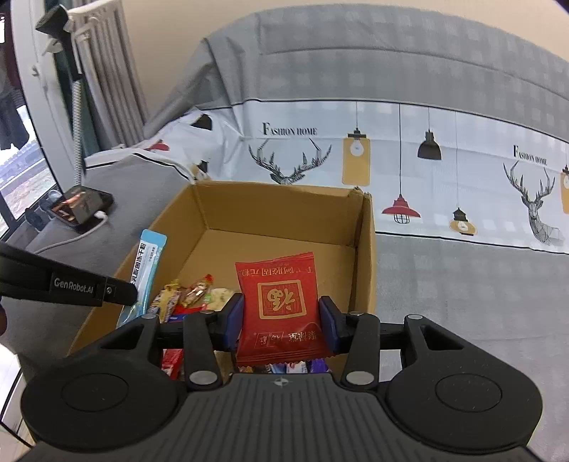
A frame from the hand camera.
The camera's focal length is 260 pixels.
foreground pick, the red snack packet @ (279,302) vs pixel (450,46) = red snack packet @ (279,302)
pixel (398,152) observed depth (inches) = 20
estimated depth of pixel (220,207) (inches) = 17
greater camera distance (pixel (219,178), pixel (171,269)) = pixel (219,178)
